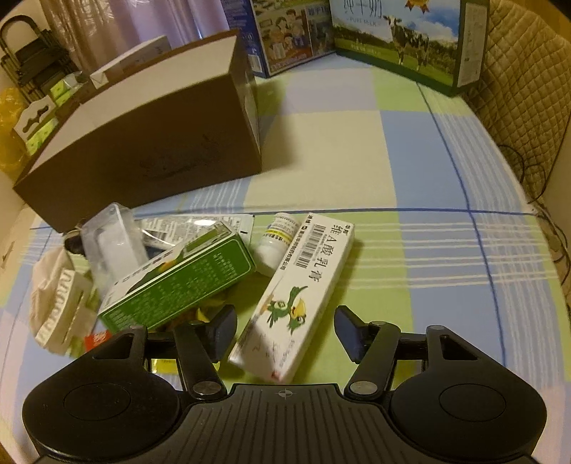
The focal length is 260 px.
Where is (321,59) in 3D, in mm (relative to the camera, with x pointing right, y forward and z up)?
(74, 445, 385)

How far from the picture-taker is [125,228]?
0.213 meters

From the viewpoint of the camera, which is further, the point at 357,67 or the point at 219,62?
the point at 357,67

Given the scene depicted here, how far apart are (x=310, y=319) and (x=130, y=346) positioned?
0.357 ft

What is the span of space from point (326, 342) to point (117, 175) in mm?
267

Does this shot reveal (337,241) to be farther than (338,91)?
No

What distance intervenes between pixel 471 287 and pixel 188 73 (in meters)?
0.332

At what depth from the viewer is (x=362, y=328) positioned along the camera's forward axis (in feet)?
0.321

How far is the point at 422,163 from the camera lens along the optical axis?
246mm

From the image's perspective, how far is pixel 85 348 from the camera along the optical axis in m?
0.199

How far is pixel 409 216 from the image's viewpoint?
21.7cm

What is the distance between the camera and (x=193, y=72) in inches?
8.50

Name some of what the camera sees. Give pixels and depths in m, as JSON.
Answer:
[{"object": "long white carton", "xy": [303, 286], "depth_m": 0.173}, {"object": "small white bottle", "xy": [277, 239], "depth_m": 0.201}, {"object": "green carton", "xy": [186, 282], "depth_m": 0.163}, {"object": "printed milk cartons", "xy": [403, 39], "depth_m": 0.298}]

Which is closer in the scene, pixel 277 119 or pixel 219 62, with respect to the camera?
pixel 219 62

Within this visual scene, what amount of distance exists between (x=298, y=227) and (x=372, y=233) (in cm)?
6.2

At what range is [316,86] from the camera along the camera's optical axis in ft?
1.227

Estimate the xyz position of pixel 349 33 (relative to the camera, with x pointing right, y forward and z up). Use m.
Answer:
(0.121, 0.377, 0.407)

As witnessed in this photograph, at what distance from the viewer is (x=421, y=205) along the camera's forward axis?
0.220 m
